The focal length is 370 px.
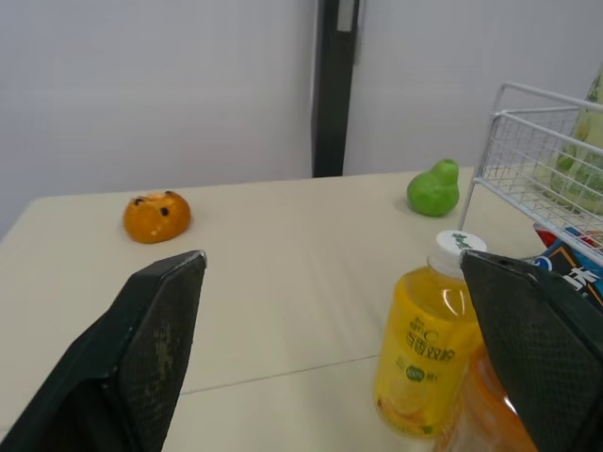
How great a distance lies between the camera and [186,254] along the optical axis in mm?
95

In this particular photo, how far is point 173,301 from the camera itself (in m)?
0.08

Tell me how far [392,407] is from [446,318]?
9.6cm

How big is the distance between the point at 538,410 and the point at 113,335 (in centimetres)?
7.9

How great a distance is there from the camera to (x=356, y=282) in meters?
0.42

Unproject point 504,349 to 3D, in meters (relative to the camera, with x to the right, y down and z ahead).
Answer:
(0.045, 0.027, 0.081)

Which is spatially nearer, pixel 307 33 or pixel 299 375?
pixel 299 375

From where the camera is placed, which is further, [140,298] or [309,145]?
[309,145]

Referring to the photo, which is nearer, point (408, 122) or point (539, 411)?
point (539, 411)

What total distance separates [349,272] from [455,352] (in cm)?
22.2

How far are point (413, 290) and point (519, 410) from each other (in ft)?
0.49

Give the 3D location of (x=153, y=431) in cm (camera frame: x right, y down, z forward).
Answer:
(-2.7, 3.7, 6.6)

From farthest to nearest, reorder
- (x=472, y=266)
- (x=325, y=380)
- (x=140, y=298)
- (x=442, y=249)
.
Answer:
1. (x=325, y=380)
2. (x=442, y=249)
3. (x=472, y=266)
4. (x=140, y=298)

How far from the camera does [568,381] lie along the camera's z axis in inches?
2.46

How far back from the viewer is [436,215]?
54.1 centimetres

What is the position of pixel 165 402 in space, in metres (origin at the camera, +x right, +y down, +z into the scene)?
(-0.026, 0.034, 0.071)

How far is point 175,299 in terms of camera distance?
0.256 ft

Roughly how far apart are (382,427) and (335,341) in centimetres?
8.7

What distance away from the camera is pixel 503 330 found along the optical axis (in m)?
0.08

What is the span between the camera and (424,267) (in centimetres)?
23.3

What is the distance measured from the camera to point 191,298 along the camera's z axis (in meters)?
0.09

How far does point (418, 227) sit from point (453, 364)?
321mm

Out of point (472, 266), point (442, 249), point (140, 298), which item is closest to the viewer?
point (140, 298)
